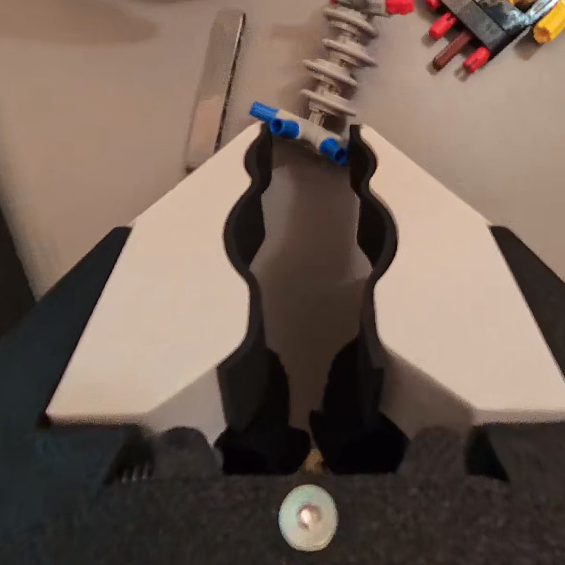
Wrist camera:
Range to pixel (253, 486)?
Answer:
It's about 5.8 cm away.
What's the range from the camera to pixel (58, 234)?
Answer:
It's about 15.7 cm away.
Which sits closer to the camera, pixel (460, 210) or pixel (194, 154), in this frame?
Answer:
Pixel (460, 210), by the look of it.
what is distance of pixel (104, 196) to the camera
Answer:
15.5 cm.
What's the distance between pixel (489, 117) and pixel (58, 234)?
Answer:
~14.3 cm
Tell me the distance between the camera and pixel (427, 61).
Answer:
It's 14.9 cm away.
